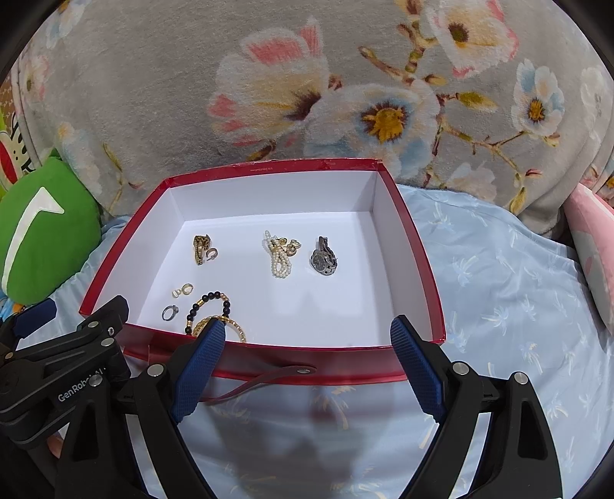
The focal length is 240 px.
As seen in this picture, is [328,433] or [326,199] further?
[326,199]

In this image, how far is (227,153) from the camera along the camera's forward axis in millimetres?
340

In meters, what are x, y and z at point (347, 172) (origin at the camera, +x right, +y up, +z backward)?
(0.052, 0.114, -0.303)

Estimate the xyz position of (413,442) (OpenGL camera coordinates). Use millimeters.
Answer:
(91, -160, -145)

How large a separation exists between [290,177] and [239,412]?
28.6 cm

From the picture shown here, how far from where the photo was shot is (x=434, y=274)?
0.286m

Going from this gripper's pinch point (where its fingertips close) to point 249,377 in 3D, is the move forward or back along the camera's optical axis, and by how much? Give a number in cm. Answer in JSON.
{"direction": "forward", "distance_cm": 6.5}

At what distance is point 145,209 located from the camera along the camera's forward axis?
0.268 m

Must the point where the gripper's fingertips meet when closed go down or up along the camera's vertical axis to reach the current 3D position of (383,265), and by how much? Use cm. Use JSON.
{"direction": "up", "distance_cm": 2.7}

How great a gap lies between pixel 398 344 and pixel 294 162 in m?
0.264

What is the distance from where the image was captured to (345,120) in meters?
0.300

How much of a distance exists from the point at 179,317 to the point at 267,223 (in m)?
0.182

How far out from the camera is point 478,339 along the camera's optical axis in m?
0.215

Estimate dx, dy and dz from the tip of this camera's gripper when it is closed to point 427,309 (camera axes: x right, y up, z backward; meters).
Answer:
(0.090, -0.003, -0.034)

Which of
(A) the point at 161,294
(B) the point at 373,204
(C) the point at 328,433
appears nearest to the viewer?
(C) the point at 328,433

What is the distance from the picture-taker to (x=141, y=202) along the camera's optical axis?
1.266 ft

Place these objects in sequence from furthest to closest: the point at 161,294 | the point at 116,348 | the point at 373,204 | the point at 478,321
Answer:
1. the point at 373,204
2. the point at 161,294
3. the point at 478,321
4. the point at 116,348

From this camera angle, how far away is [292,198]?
1.104ft

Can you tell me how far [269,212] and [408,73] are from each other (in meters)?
0.294

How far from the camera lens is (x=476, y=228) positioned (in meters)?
0.308

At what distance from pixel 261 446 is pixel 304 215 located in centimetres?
30.2

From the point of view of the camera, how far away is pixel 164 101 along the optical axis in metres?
0.247

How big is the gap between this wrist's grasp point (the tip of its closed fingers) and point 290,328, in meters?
0.115

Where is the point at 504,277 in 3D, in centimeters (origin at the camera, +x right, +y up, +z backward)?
(29.8, -3.0, -26.9)

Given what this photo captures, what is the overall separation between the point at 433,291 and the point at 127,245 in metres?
0.329

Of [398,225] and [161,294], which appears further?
[161,294]
